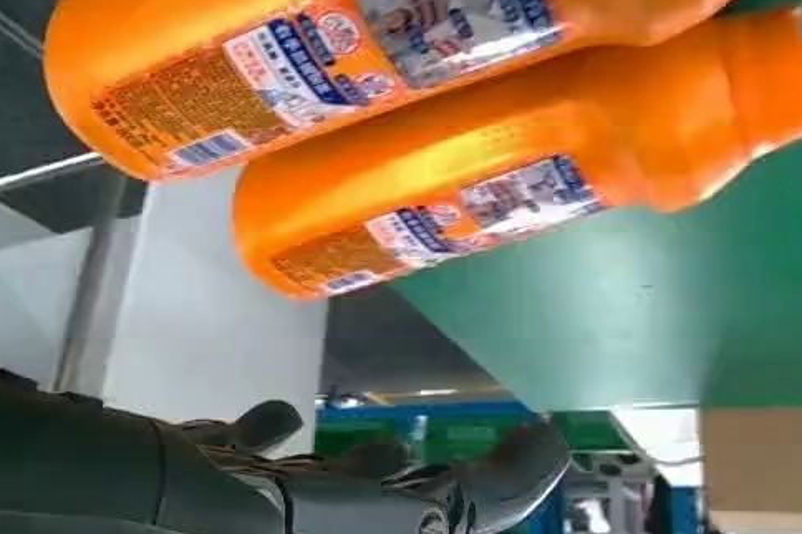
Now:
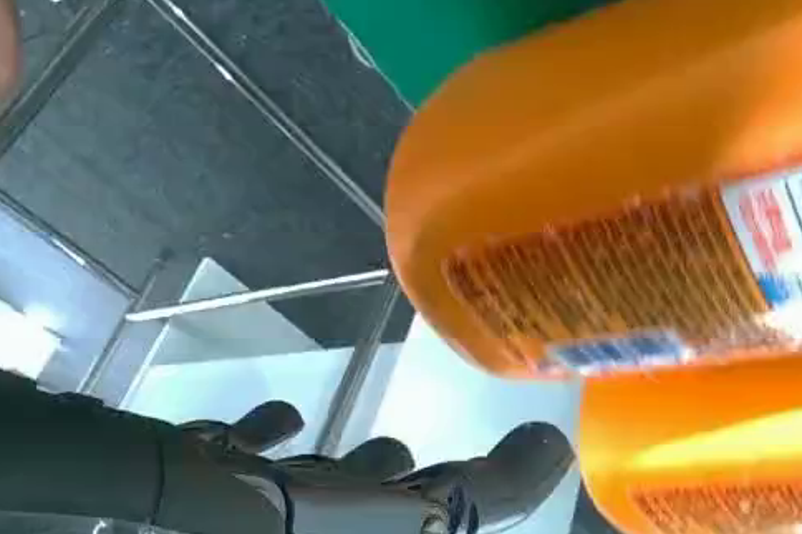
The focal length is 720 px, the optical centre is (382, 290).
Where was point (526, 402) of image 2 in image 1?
hidden
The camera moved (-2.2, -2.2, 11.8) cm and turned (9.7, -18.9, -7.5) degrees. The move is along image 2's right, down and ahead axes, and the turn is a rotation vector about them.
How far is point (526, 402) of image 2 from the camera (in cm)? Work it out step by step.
Same point in image 1: hidden, so can't triangulate
Depth by eye ≈ 135.5 cm
